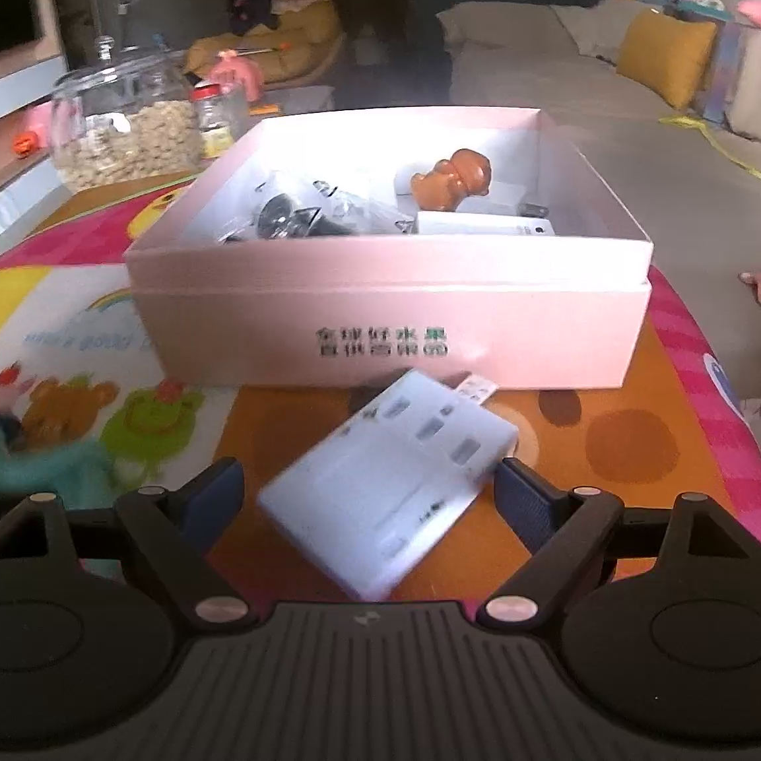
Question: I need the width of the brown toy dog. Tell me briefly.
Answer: It's about 2.7 cm across.

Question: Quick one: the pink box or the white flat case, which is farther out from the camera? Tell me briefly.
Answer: The pink box, I'd say.

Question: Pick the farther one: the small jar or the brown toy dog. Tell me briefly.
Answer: That would be the small jar.

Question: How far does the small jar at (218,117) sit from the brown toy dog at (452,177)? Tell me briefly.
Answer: Looks like 74.9 cm.

